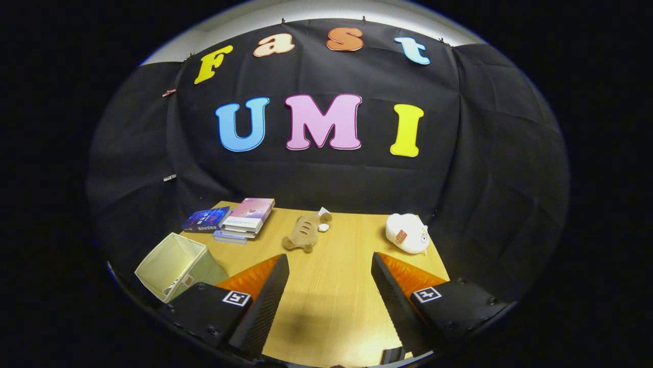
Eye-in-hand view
Give me the range from the camera to the surface at x=285, y=137. (Unit: inches)
Approx. 31.4 inches

Give me the range from the camera to the dark blue book at x=207, y=220. (Unit: inches)
Approx. 24.6 inches

Give me the range from the camera to the tan plush toy at x=306, y=232. (Unit: inches)
Approx. 23.3 inches

Give me the range from the camera to the wooden table at x=331, y=306. (Unit: inches)
Approx. 13.4 inches

Give me the range from the camera to the surface at x=424, y=161. (Unit: inches)
Approx. 32.0 inches

Give me the range from the camera to the surface at x=234, y=196. (Unit: inches)
Approx. 40.4 inches

Range to the surface at x=236, y=185? (Unit: inches)
Approx. 37.3 inches

How far away from the viewer does the surface at x=318, y=99 sit? (Unit: inches)
Approx. 27.8 inches

